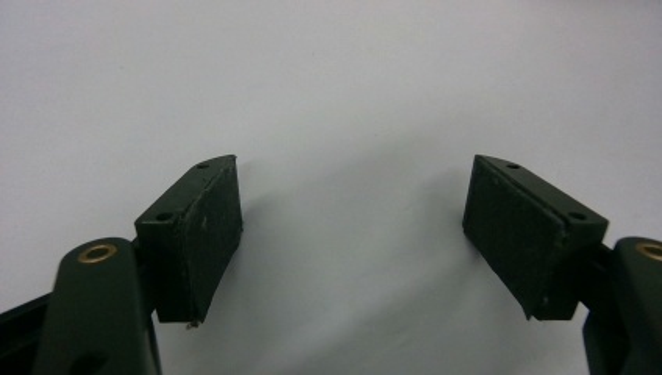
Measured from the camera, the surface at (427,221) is 0.143 m away.
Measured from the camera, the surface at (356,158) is 0.151 m away.
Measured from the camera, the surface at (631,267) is 0.063 m away.
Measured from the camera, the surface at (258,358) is 0.124 m away.
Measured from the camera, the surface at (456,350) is 0.127 m away.
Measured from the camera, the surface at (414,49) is 0.172 m away.
